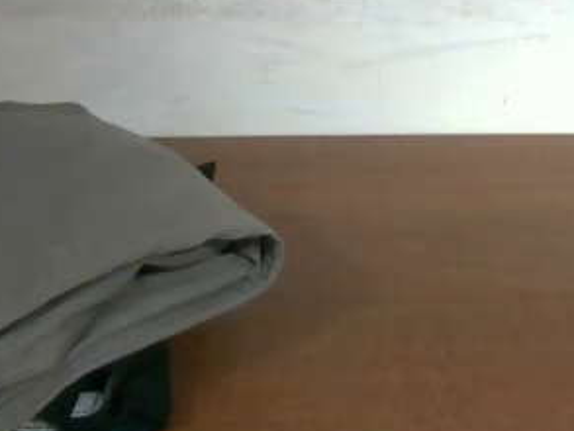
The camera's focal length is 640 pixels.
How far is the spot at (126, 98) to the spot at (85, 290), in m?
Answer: 0.382 m
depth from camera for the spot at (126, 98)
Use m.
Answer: 0.643 m
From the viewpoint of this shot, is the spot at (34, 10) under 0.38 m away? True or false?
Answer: false
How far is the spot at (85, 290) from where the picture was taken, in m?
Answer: 0.296 m
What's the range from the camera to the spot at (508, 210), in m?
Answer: 0.481 m
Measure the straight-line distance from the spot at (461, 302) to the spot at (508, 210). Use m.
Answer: 0.130 m
